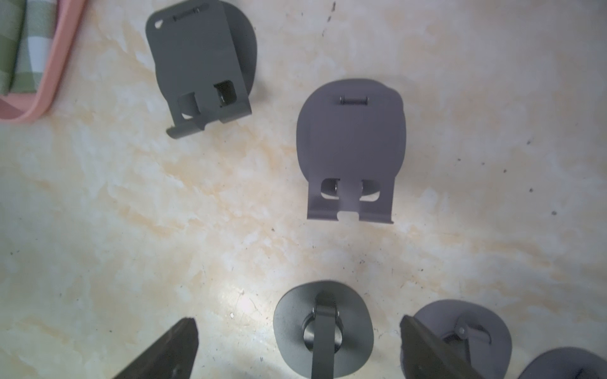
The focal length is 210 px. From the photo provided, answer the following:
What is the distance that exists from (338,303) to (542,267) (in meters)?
0.155

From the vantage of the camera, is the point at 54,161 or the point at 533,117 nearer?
the point at 533,117

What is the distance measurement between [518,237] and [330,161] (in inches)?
5.97

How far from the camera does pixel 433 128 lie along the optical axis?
0.517 feet

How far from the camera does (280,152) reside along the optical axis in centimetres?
17.1

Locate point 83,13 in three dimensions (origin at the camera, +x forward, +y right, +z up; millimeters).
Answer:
(174, -176, 144)

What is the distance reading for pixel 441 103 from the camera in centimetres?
15.5

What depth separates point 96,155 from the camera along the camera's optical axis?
0.616ft

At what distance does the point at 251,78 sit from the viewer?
16.6 cm

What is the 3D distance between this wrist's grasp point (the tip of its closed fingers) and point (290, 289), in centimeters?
9.0

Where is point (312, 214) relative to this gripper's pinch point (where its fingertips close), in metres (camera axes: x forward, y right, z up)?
(0.057, 0.009, 0.042)

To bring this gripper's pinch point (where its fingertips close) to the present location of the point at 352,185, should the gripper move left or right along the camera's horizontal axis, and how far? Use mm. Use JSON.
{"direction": "right", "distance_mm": 37}

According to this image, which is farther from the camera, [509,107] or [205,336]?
[205,336]

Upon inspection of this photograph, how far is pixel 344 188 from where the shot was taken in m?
0.150

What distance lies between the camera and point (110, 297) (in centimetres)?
20.1

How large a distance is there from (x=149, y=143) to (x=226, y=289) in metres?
0.135

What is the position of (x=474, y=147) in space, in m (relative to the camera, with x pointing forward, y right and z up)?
(0.156, 0.129, 0.037)

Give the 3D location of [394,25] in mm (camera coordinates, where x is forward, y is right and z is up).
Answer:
(153, 69, 119)

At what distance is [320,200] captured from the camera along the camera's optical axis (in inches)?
6.04

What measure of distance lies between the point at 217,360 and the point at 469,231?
0.783 ft

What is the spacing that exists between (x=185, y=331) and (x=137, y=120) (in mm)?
174

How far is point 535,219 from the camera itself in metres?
0.157

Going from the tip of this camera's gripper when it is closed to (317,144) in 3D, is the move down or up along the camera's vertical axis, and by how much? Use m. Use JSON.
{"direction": "up", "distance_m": 0.087}

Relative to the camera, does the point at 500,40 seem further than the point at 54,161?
No

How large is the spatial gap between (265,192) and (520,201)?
19.3 cm
